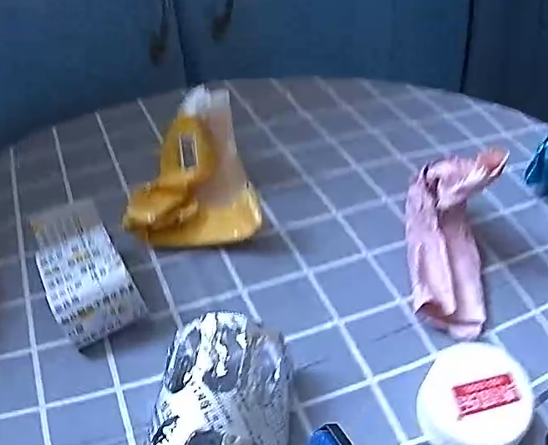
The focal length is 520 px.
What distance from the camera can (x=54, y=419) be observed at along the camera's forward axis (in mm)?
149

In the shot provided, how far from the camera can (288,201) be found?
233mm

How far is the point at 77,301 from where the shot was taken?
0.163 meters

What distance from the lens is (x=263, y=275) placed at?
0.199 metres

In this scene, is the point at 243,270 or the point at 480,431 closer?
the point at 480,431

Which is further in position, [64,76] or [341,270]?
[64,76]

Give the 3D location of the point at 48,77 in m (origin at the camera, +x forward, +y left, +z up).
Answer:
(0.292, 0.134, 0.095)

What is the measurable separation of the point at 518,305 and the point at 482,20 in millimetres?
949

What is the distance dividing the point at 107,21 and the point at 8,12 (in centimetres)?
7.2

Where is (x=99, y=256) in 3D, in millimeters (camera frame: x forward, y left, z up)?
(179, 63, -12)

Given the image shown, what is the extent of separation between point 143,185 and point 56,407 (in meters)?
0.120

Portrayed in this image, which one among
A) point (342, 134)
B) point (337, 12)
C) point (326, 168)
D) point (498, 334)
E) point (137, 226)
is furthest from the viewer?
point (337, 12)

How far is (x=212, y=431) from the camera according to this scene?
0.125 meters

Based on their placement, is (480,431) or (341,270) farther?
(341,270)

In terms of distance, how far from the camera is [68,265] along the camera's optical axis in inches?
6.97

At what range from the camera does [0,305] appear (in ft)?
0.607

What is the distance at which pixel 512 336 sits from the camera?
0.594 feet

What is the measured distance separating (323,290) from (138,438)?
0.286 ft

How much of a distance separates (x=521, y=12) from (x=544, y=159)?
1.156 meters

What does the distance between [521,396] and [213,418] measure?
101 mm

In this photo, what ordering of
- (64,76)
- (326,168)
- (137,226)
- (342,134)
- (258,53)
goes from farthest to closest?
(258,53)
(64,76)
(342,134)
(326,168)
(137,226)

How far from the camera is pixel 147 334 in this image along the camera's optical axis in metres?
0.177

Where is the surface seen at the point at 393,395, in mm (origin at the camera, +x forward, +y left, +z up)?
(162, -42, -54)
